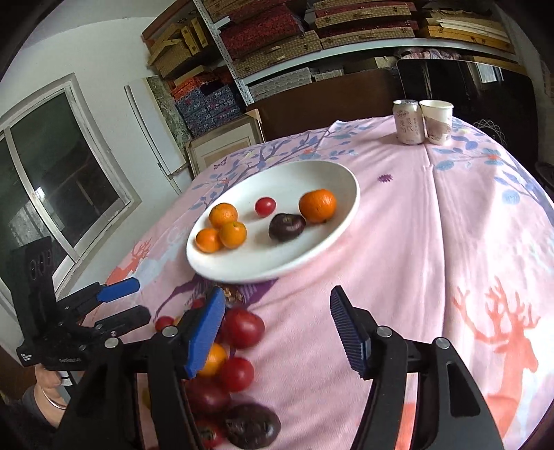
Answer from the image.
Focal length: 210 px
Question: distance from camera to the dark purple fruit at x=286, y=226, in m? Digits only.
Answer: 0.251

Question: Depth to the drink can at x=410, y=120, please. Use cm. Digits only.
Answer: 31.6

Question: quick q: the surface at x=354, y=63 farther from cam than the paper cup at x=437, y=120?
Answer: yes

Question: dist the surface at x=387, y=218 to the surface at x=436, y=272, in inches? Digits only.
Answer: 3.8

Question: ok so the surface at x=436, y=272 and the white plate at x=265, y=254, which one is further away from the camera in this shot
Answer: white plate at x=265, y=254

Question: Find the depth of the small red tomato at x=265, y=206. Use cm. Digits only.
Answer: 31.0

